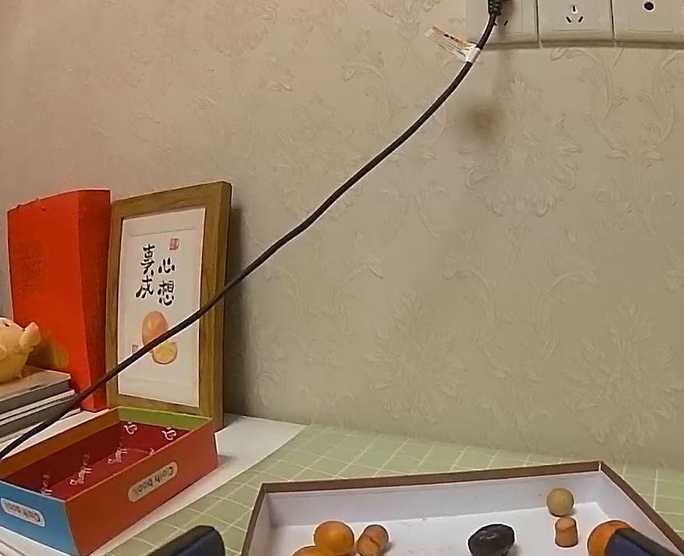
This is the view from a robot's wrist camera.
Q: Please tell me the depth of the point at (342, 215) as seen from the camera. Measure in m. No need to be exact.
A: 0.77 m
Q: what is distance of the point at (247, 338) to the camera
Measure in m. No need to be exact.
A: 0.86 m
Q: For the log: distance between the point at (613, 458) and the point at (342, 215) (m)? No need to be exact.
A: 0.46 m
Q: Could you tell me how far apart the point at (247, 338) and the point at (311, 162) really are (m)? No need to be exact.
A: 0.27 m
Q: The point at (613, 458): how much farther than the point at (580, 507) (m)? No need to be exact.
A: 0.12 m
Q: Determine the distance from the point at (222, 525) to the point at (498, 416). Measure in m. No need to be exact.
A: 0.36 m
